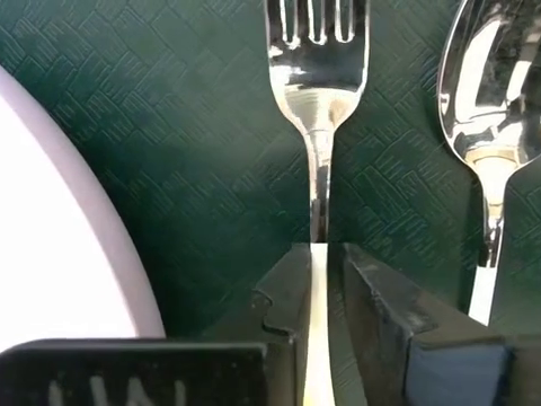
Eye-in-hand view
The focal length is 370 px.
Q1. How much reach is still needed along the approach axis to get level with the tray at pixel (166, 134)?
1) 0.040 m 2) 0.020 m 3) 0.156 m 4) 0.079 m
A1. 2

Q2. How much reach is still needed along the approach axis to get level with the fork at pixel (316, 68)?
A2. 0.008 m.

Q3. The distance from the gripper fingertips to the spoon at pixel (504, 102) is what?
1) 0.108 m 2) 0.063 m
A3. 2

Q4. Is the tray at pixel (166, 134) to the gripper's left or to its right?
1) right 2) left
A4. 2

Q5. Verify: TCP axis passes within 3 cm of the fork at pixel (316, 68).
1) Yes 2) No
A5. 2

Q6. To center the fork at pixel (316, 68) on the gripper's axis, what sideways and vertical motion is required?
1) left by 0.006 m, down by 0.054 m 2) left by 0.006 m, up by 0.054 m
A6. 2

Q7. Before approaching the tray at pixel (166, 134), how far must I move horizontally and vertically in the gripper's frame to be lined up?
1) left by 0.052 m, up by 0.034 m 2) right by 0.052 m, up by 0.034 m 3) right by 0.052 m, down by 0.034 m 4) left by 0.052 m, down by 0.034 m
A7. 1

